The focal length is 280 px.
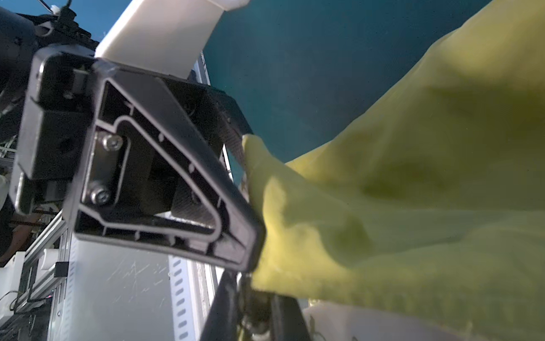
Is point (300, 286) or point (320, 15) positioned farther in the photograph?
point (320, 15)

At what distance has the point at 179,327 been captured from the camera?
14.62 inches

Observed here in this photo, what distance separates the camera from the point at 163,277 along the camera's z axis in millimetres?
410

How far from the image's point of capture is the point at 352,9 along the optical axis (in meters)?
0.294

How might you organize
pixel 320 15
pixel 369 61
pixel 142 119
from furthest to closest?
pixel 320 15 > pixel 369 61 > pixel 142 119

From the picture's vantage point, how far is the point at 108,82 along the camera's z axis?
99mm

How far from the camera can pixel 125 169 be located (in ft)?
0.365

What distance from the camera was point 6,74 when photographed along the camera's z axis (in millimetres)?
126

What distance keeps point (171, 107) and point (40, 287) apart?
78.8cm

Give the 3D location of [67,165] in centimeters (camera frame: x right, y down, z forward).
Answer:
(-8.3, -0.2, 10.9)

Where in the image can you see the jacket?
[452, 194]

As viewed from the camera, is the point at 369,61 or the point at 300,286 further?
the point at 369,61

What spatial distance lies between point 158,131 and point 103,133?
21 millimetres

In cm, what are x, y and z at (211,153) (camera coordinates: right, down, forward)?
(-2.3, -0.6, 10.5)

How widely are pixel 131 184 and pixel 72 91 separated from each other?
0.041 meters

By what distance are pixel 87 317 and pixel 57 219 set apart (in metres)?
0.285

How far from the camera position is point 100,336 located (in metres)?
0.487

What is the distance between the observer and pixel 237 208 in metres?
0.097
